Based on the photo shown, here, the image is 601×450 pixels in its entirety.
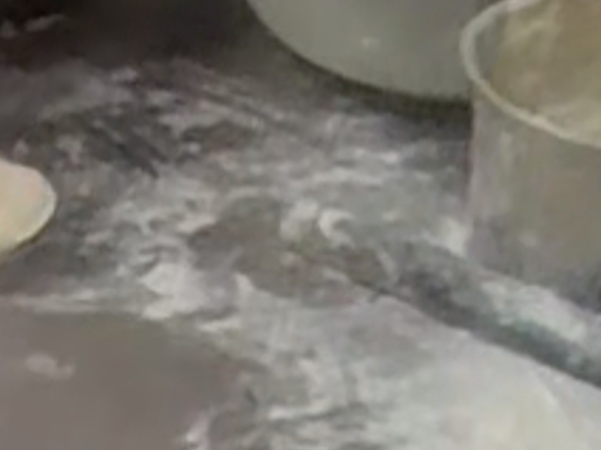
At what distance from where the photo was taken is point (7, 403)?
71.2 centimetres

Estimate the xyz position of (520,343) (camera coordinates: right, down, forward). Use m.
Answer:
(0.096, 0.052, 0.759)

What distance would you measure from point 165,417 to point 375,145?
246mm

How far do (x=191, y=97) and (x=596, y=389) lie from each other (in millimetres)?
311

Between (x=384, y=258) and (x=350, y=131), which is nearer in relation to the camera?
(x=384, y=258)

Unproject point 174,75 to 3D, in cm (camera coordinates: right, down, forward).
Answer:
(-7.1, -8.5, 95.5)

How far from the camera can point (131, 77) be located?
953 millimetres

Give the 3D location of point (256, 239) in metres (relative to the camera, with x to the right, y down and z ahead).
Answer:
(-0.021, 0.007, 0.811)

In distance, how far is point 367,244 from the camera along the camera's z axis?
2.594ft

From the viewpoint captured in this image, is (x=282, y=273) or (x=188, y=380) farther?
(x=282, y=273)

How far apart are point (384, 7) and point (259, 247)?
181 mm

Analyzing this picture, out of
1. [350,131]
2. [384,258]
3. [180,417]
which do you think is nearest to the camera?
[180,417]

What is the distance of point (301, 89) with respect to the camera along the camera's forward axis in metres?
0.972

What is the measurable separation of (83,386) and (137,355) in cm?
2.9

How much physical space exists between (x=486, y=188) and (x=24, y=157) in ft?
0.780

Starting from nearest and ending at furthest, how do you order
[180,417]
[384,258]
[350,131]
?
[180,417] < [384,258] < [350,131]

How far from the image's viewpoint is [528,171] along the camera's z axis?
0.733 meters

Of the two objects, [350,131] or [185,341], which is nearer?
[185,341]

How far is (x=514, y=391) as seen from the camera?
2.447 feet

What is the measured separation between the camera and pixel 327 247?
0.800m

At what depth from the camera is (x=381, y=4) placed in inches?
36.25

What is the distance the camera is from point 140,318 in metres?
0.764

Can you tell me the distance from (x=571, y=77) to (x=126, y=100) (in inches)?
10.25
